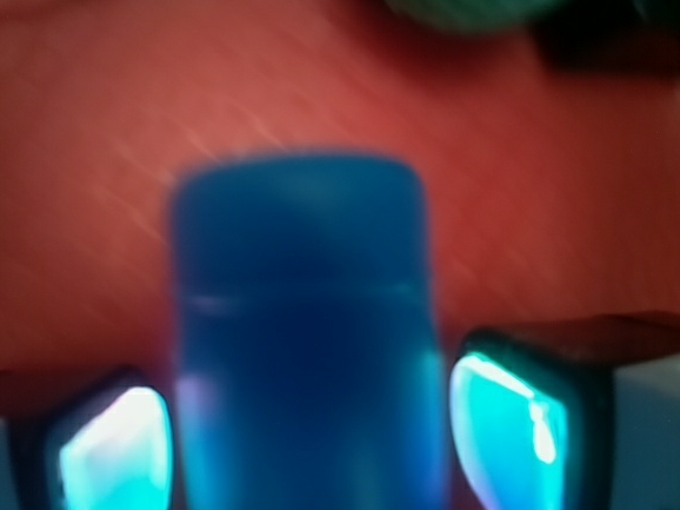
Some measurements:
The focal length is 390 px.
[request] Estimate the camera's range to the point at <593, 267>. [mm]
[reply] Around 88 millimeters.
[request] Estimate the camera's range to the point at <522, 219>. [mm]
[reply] Around 85 millimeters.
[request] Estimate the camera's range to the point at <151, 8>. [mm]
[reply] Around 72 millimeters.
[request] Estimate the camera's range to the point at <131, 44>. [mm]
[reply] Around 72 millimeters.
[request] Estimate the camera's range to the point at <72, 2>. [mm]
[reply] Around 69 millimeters.
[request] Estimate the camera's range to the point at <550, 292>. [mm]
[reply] Around 86 millimeters.
